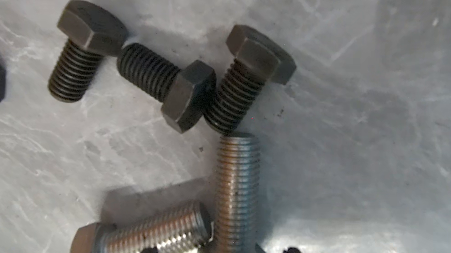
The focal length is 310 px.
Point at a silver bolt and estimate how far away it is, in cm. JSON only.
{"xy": [107, 248], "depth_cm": 11.3}
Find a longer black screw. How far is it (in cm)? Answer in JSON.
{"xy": [179, 87], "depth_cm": 9.8}
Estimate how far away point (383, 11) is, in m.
0.107
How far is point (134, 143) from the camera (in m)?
0.125
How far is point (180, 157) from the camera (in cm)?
12.3
